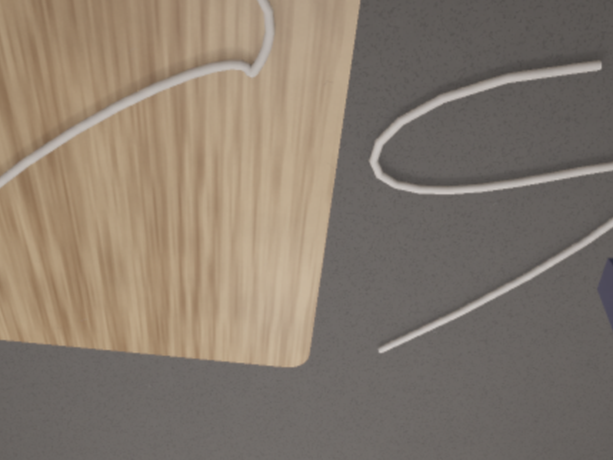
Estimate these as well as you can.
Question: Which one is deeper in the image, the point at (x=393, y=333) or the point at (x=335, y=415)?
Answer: the point at (x=335, y=415)

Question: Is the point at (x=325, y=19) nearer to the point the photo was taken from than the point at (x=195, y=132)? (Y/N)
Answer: Y

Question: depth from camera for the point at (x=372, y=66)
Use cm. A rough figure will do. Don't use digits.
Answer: twenty-five centimetres

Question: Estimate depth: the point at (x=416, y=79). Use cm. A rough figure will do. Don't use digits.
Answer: twenty-five centimetres

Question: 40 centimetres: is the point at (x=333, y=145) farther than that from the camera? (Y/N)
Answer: N

